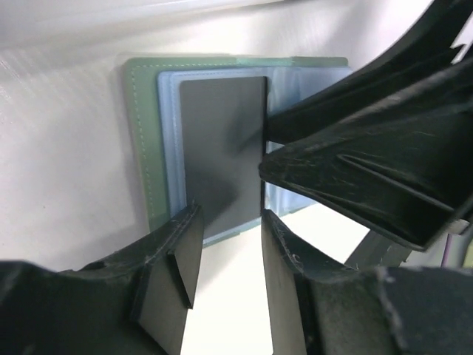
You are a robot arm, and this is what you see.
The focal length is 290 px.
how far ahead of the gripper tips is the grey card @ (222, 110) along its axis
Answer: 41 millimetres
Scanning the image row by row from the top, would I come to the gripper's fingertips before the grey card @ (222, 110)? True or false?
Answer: False
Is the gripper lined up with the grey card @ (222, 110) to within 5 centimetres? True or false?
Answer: True
